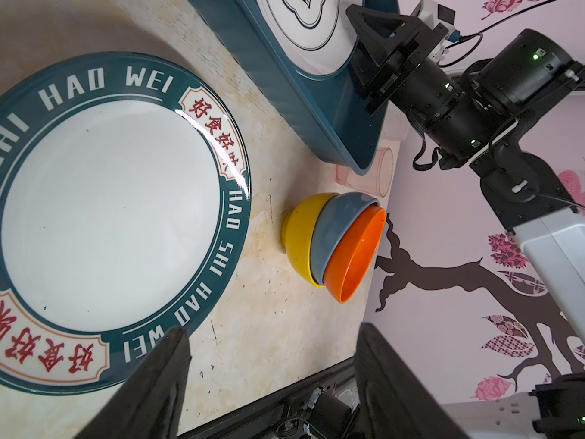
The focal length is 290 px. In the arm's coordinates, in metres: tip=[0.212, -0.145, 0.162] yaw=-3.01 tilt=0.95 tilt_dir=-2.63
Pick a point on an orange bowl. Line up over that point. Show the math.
Orange bowl: pixel (352, 254)
Spot straight below the gripper: (81, 242)
Gap right in the image ~ 0.204 m
Gap up in the image ~ -0.050 m
Image right, in the arm's axes = (cos(yaw), sin(yaw)) = (cos(-3.01), sin(-3.01)) = (-0.991, -0.131)
Image up, in the arm's axes = (-sin(yaw), cos(yaw)) = (0.131, -0.991)
Move = gap right * image right + gap up * image up = 0.204 * (-0.991, -0.131) + (-0.050) * (0.131, -0.991) = (-0.209, 0.023) m
Target = tip + move = (0.212, -0.145) + (-0.209, 0.023) = (0.003, -0.122) m
Length of the move = sqrt((-0.209)**2 + 0.023**2) = 0.210 m
Already lined up (within 0.02 m)? 0.210 >= 0.02, so no
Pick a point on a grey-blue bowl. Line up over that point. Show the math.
Grey-blue bowl: pixel (337, 223)
Spot straight below the gripper: (81, 242)
Gap right in the image ~ 0.214 m
Gap up in the image ~ -0.025 m (as if seen from straight overhead; perspective puts the point's pixel above the landing spot)
Image right, in the arm's axes = (cos(yaw), sin(yaw)) = (cos(-3.01), sin(-3.01)) = (-0.991, -0.131)
Image up, in the arm's axes = (-sin(yaw), cos(yaw)) = (0.131, -0.991)
Move = gap right * image right + gap up * image up = 0.214 * (-0.991, -0.131) + (-0.025) * (0.131, -0.991) = (-0.215, -0.003) m
Target = tip + move = (0.212, -0.145) + (-0.215, -0.003) = (-0.003, -0.148) m
Length of the move = sqrt((-0.215)**2 + (-0.003)**2) = 0.215 m
Already lined up (within 0.02 m)? 0.215 >= 0.02, so no
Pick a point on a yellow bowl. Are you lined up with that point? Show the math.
Yellow bowl: pixel (298, 236)
Spot straight below the gripper: (81, 242)
Gap right in the image ~ 0.209 m
Gap up in the image ~ -0.047 m (as if seen from straight overhead; perspective puts the point's pixel above the landing spot)
Image right, in the arm's axes = (cos(yaw), sin(yaw)) = (cos(-3.01), sin(-3.01)) = (-0.991, -0.131)
Image up, in the arm's axes = (-sin(yaw), cos(yaw)) = (0.131, -0.991)
Move = gap right * image right + gap up * image up = 0.209 * (-0.991, -0.131) + (-0.047) * (0.131, -0.991) = (-0.213, 0.019) m
Target = tip + move = (0.212, -0.145) + (-0.213, 0.019) = (-0.001, -0.126) m
Length of the move = sqrt((-0.213)**2 + 0.019**2) = 0.214 m
Lined up (within 0.02 m)? 0.214 >= 0.02, so no
